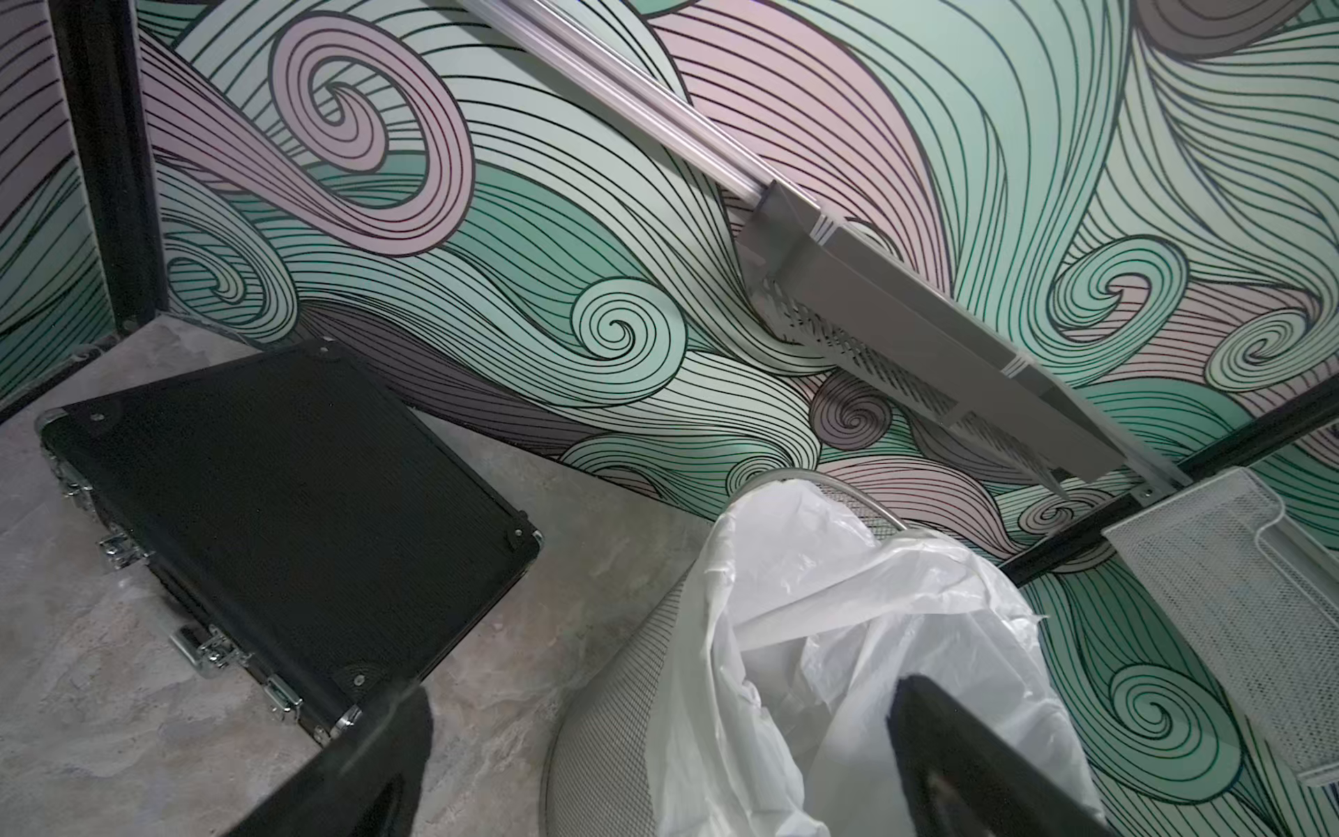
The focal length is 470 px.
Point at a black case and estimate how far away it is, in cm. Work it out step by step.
Position in the image: (328, 538)
Endpoints: (144, 385), (436, 663)
Size in pixels = √((436 - 144)² + (663 - 385)²) = 403 px
True size ≈ 30.1 cm
Distance from the camera = focal length · true size / size in pixels = 470 · 30.1 / 403 = 35.1 cm
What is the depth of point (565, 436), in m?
0.62
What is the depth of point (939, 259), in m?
0.48
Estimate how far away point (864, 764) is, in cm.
35.7
